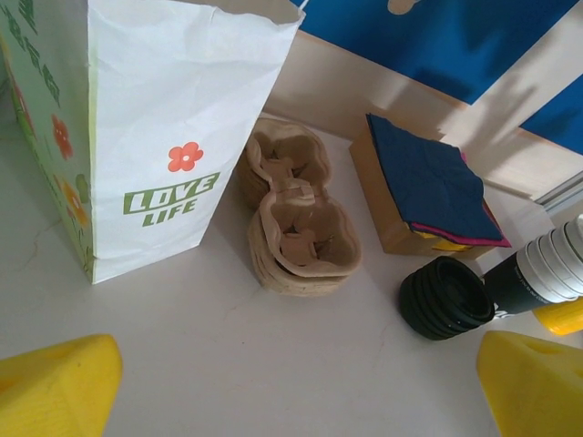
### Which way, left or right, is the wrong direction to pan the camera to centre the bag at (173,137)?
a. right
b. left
a

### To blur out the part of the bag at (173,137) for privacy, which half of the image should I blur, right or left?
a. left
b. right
a

